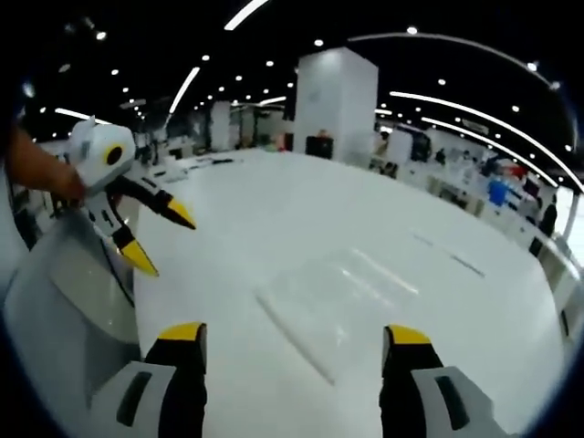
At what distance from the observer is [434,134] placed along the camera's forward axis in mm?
3071

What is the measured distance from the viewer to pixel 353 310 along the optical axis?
0.231 m

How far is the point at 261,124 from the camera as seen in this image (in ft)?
14.387

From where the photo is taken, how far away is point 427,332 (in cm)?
18.7

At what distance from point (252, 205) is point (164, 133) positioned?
476.2 cm

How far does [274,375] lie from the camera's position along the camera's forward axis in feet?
0.499

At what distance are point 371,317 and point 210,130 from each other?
16.590ft

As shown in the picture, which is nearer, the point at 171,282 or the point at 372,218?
the point at 171,282

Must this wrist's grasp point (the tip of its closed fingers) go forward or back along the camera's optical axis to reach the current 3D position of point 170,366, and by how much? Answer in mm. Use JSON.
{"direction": "back", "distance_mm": 72}

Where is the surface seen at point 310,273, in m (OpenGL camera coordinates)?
(0.028, -0.064, -0.294)

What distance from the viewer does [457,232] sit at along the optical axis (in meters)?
0.466

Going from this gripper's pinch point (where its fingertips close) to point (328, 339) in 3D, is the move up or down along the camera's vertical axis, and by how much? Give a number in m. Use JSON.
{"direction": "down", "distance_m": 0.068}

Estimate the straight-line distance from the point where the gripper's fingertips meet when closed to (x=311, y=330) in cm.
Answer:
9.8

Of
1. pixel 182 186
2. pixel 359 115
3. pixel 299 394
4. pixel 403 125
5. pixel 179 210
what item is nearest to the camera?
pixel 299 394

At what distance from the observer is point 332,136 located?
2.418m

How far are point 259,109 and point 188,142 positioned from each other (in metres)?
2.003

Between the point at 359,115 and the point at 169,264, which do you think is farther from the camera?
the point at 359,115

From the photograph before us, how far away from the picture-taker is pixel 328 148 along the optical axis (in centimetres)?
241.9

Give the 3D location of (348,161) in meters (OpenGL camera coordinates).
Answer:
(0.801, 1.032, -2.577)

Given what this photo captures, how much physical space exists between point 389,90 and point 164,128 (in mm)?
5551

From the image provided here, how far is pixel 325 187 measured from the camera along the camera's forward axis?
0.703 m

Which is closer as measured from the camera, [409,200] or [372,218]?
[372,218]

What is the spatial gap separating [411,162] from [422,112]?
8.276 feet

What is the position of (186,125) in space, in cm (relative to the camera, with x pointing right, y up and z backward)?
(-257.3, 259.4, -362.7)

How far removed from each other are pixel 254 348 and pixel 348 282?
0.168 m

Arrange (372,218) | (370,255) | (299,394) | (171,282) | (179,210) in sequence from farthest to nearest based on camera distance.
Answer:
(372,218) > (370,255) > (171,282) > (179,210) > (299,394)

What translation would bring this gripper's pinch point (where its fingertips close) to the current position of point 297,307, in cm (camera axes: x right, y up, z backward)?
(-0.6, -4.2, -10.6)
